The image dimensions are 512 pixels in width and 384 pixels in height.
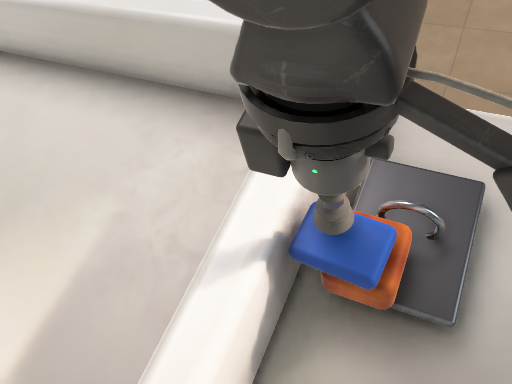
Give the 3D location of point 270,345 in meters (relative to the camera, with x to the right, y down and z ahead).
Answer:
(0.011, 0.111, 0.327)

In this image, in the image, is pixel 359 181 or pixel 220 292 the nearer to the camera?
pixel 359 181

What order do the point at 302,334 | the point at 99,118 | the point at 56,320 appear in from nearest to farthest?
the point at 302,334, the point at 56,320, the point at 99,118

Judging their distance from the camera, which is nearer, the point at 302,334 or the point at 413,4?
the point at 413,4

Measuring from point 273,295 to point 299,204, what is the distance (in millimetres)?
64

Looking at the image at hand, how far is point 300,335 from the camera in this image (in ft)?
1.07

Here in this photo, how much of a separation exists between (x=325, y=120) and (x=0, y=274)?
1.200 ft

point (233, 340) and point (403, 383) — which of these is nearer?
point (233, 340)

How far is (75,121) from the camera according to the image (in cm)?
49.8

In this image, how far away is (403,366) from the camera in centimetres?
30.4

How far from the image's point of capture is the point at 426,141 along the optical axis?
40.1cm

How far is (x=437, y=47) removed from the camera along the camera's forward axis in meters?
1.73

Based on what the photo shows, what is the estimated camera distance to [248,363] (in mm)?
293

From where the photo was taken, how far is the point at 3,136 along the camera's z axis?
505 millimetres

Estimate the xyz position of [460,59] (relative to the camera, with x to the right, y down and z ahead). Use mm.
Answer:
(760, -493, 1679)

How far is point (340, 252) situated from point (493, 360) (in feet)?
0.42

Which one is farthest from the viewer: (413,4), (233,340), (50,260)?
(50,260)

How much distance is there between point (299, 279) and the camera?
1.152 feet

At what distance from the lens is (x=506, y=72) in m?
1.61

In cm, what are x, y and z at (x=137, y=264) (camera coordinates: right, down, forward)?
(-10.1, 6.2, 38.4)

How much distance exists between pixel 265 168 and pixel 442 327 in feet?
0.60

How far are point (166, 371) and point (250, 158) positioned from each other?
0.399 ft

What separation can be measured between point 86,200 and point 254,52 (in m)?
0.33
